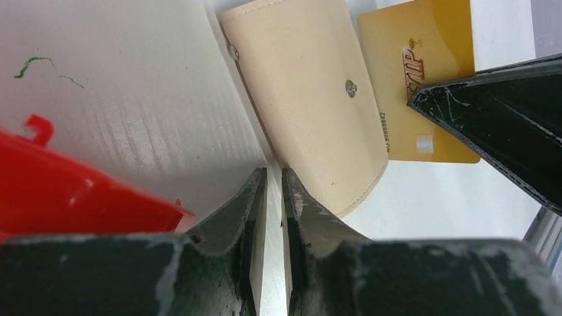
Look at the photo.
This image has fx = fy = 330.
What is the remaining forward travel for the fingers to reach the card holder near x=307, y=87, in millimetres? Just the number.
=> 32
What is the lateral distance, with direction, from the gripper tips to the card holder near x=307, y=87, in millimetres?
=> right: 16
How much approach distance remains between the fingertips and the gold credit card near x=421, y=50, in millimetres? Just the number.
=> 54
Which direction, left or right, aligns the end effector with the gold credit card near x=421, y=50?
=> right
